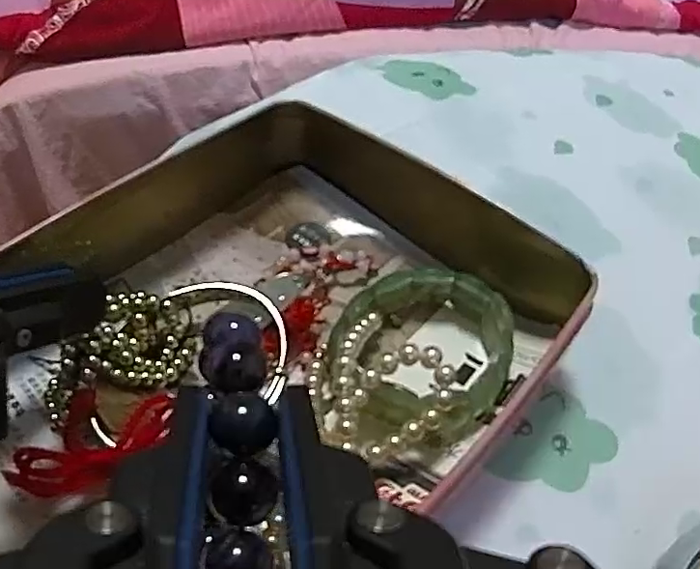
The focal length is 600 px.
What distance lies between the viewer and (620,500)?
0.570 ft

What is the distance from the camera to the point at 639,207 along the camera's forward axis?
0.269 metres

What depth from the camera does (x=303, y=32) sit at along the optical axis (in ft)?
2.350

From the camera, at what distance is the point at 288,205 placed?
0.257 meters

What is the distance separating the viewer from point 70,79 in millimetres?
686

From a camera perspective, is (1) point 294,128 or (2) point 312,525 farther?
(1) point 294,128

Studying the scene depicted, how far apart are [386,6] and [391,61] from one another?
1.374 ft

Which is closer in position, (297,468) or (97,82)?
(297,468)

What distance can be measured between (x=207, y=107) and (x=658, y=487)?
678 millimetres

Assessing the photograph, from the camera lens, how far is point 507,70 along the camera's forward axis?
1.149 feet

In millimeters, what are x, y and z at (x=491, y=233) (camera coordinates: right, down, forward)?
(51, -18, 208)

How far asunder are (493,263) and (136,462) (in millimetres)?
155

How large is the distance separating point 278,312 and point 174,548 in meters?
0.135

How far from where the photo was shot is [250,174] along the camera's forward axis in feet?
0.831

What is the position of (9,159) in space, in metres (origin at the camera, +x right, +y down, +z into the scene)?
(-0.473, -0.175, 0.717)

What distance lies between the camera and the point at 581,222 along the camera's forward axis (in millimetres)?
263

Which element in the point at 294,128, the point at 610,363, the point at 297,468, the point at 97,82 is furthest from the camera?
the point at 97,82

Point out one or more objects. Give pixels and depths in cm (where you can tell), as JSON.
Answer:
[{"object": "green bangle", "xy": [424, 307]}, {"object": "dark purple bead bracelet", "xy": [240, 428]}, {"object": "pearl strand", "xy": [400, 370]}, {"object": "open tin", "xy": [448, 196], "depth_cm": 21.4}]
